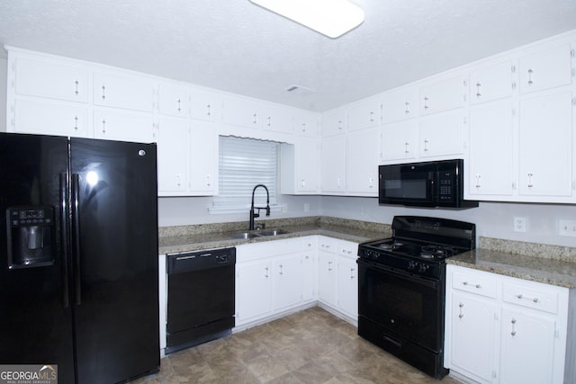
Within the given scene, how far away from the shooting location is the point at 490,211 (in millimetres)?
2504

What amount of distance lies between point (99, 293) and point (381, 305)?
7.67ft

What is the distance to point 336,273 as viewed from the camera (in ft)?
10.6

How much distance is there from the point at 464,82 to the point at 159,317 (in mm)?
3332

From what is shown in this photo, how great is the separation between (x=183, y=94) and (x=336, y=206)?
8.34 ft

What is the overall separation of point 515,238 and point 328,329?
6.37ft

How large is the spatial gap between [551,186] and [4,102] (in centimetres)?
441

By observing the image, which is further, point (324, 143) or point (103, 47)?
point (324, 143)

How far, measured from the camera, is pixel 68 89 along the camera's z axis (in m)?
2.25

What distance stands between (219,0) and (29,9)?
116cm

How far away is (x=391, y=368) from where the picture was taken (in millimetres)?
2326

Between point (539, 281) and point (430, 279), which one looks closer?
point (539, 281)

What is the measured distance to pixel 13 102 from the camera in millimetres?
2059

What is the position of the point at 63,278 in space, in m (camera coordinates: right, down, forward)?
(-1.50, 0.58, 1.84)

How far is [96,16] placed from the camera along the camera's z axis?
171 cm

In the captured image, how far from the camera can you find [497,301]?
1951 millimetres

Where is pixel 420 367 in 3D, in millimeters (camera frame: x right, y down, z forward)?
(1091, 1442, 2262)

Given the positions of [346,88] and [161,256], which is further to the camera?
[346,88]

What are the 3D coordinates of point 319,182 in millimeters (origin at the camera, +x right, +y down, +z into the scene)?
(442, -141, 3916)

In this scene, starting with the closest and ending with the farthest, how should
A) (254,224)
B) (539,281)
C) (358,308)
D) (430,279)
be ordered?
(539,281) < (430,279) < (358,308) < (254,224)

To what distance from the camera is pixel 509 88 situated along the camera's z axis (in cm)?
214

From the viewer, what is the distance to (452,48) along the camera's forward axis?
2.08 meters

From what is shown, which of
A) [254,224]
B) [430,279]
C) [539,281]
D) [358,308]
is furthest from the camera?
[254,224]
